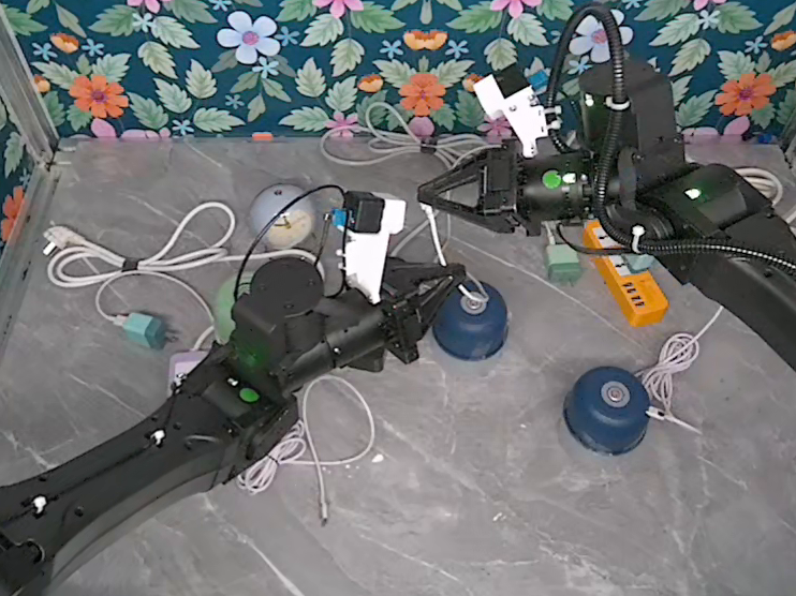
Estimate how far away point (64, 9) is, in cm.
107.9
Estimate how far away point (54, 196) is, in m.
1.19
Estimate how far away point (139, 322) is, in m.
0.98
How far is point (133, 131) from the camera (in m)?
1.25
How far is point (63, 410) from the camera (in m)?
0.95
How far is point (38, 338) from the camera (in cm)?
101.2
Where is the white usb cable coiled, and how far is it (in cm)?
(678, 352), 96.6 cm
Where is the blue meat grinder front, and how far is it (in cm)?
(605, 406), 83.1 cm
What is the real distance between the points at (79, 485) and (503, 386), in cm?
59.2
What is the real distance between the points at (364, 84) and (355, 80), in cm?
1.4
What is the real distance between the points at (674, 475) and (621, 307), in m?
0.22
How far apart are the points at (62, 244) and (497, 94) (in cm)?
68.2
